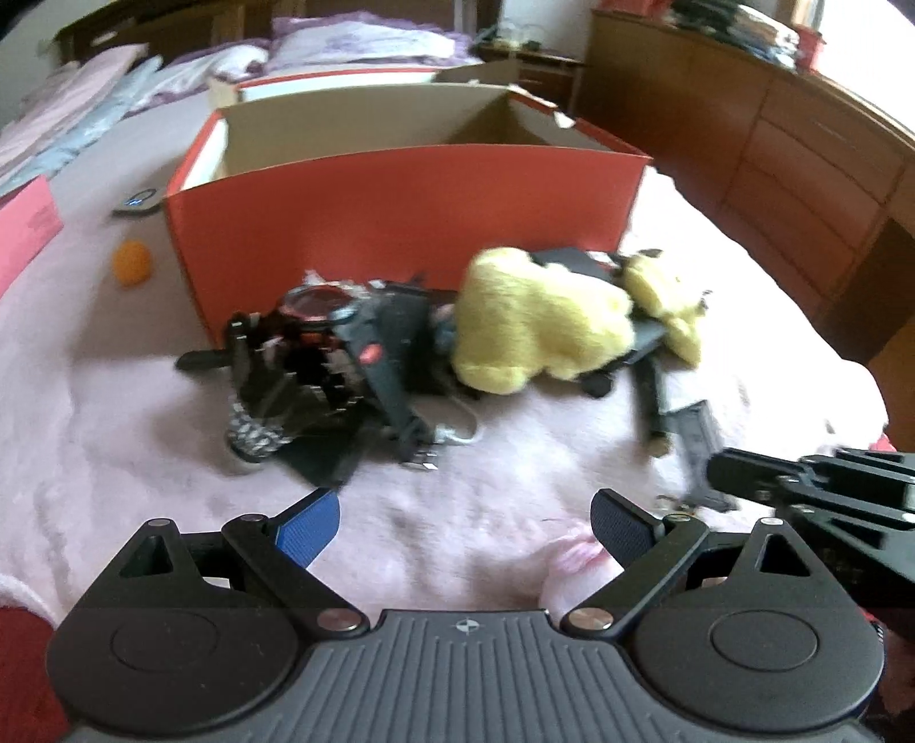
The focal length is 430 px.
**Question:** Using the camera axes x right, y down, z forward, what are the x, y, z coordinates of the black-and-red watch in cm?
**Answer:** [-6.7, -3.8, 18.6]

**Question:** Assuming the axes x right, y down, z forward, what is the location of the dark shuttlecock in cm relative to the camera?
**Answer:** [-9.8, 1.0, 18.3]

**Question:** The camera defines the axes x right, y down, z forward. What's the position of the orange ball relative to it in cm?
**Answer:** [-29.7, -11.5, 28.0]

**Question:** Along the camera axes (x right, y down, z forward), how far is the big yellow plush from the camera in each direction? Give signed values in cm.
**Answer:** [3.3, -3.3, 21.5]

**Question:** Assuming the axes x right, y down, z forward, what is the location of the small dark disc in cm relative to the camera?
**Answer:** [-42.2, -23.8, 38.0]

